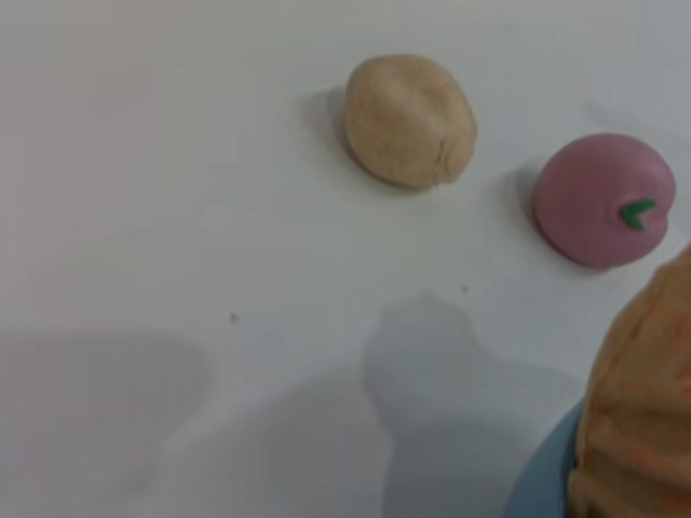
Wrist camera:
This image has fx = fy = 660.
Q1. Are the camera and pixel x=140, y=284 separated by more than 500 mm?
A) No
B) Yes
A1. A

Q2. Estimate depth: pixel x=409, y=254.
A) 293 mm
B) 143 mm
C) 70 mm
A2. A

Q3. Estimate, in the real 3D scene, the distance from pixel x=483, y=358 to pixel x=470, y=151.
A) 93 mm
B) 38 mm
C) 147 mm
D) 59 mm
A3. A

